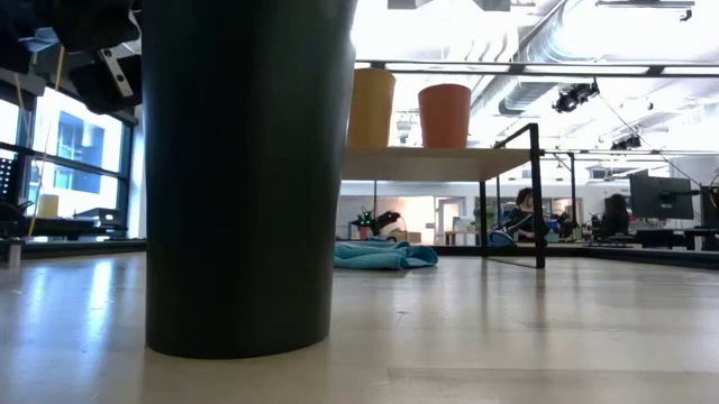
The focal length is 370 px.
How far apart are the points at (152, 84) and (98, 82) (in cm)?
4.1
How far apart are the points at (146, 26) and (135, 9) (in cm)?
1.6
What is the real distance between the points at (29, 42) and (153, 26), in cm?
10.0
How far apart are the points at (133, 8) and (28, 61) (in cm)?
12.3
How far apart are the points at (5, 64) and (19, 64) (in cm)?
1.1
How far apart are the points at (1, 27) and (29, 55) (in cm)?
5.1
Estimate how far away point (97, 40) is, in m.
0.282
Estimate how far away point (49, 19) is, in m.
0.281
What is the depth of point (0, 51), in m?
0.336
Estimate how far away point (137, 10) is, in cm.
33.4
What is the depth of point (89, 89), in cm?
28.6
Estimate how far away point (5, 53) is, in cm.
33.9
